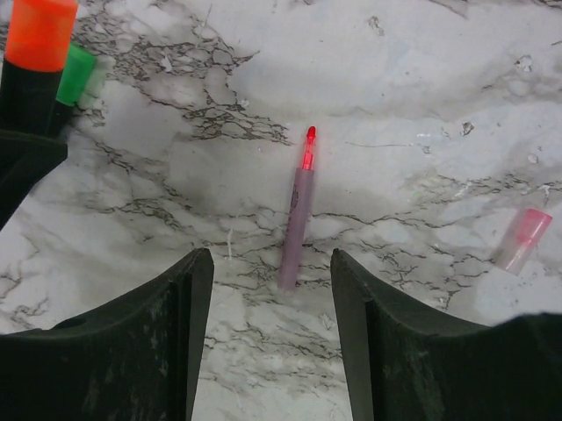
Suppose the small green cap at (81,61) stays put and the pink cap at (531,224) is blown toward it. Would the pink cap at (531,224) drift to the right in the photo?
No

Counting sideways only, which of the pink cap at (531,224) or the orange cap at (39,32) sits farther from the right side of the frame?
The orange cap

